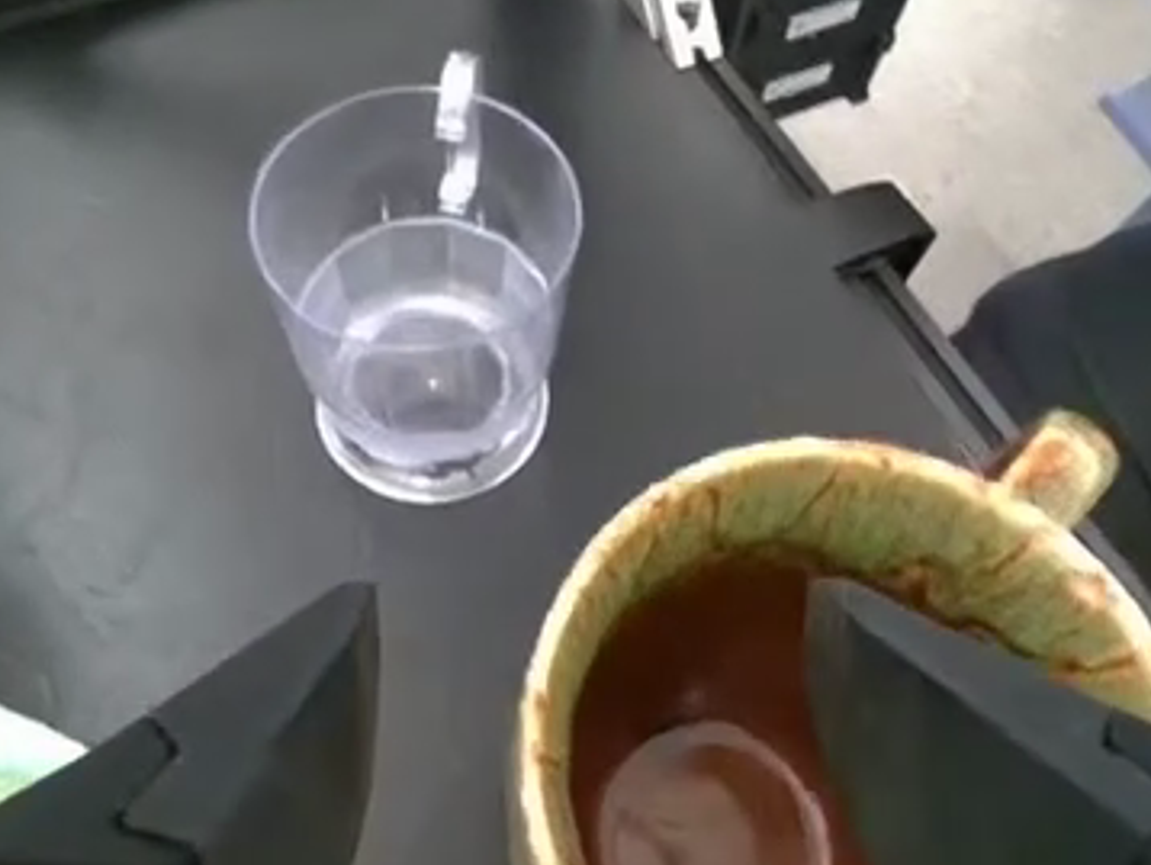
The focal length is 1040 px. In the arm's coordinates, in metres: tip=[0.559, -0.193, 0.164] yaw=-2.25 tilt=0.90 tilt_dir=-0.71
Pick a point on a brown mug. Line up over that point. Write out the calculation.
Brown mug: pixel (708, 840)
Where the gripper would land: (563, 758)
Offset right in the picture ≈ 0.044 m
Offset up in the picture ≈ 0.010 m (as if seen from straight overhead; perspective puts the point's pixel below the landing spot)
Picture right, in the arm's axes = (cos(yaw), sin(yaw)) = (cos(-2.25), sin(-2.25)) = (-0.628, -0.778)
Picture up, in the arm's axes = (-sin(yaw), cos(yaw)) = (0.778, -0.628)
Move = offset right × picture right + offset up × picture up = 0.044 × (-0.628, -0.778) + 0.010 × (0.778, -0.628) = (-0.020, -0.041) m
Goal = tip + move = (0.559, -0.193) + (-0.020, -0.041) = (0.539, -0.234) m
Distance to move = √((-0.020)² + (-0.041)²) = 0.046 m
Lined up before the move (within 0.02 m)? 0.046 ≥ 0.02, so no
